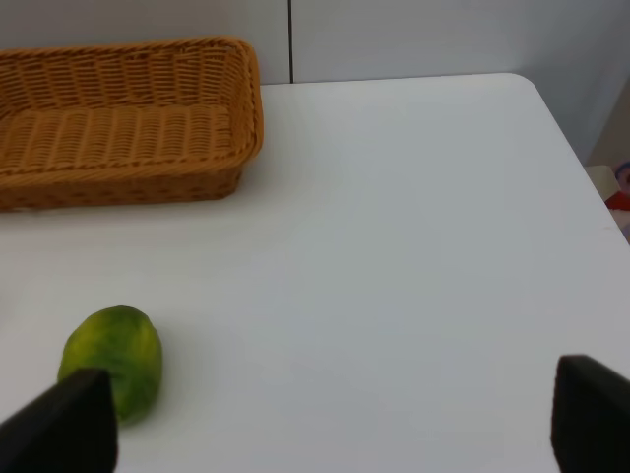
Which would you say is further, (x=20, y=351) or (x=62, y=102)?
(x=62, y=102)

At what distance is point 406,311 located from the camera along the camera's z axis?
45.6 centimetres

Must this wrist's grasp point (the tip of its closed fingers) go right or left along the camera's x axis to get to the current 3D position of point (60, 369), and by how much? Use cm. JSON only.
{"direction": "left", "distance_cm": 16.3}

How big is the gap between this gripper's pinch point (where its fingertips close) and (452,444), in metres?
0.29

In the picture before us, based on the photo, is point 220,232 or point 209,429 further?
point 220,232

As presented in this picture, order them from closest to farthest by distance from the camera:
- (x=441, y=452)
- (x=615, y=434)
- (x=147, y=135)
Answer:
1. (x=615, y=434)
2. (x=441, y=452)
3. (x=147, y=135)

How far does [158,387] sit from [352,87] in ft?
1.38

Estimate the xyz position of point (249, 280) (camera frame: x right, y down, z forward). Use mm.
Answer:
(-52, 32, 479)

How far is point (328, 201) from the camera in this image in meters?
0.54

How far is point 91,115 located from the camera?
61.2 cm

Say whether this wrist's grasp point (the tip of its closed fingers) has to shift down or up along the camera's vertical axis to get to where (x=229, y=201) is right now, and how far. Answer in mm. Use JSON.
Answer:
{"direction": "up", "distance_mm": 67}

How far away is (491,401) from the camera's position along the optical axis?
40.4 cm

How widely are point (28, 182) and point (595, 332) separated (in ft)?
1.47

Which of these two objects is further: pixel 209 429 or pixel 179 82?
pixel 179 82

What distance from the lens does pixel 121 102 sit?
620mm

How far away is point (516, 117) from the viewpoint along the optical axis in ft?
2.08

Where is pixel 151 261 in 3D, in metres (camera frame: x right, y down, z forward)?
(-0.135, 0.017, 0.494)

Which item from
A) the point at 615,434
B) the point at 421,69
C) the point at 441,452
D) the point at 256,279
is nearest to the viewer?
the point at 615,434

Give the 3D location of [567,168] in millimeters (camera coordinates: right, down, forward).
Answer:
(243, -69, 574)

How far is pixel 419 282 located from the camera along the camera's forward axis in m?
0.48

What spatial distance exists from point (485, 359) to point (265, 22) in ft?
1.34

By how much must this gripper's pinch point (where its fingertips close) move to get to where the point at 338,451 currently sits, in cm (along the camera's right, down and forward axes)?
(1.1, 10.3, 26.0)

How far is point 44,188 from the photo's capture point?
49.6 cm

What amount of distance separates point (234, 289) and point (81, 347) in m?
0.13

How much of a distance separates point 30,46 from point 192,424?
444 mm

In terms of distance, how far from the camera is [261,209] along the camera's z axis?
0.54 meters

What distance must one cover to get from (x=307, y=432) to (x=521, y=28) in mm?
500
